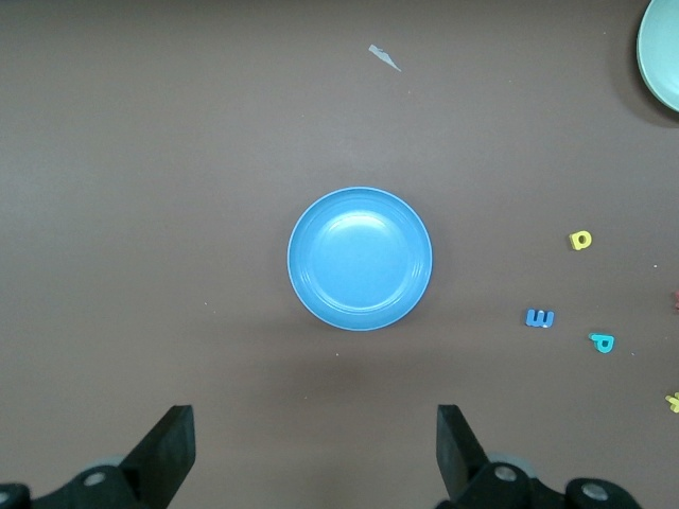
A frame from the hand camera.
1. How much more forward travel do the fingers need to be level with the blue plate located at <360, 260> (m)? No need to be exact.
Approx. 0.42 meters
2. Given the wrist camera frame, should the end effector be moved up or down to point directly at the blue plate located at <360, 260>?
Up
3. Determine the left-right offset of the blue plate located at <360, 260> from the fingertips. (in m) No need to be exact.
Right: 0.03 meters
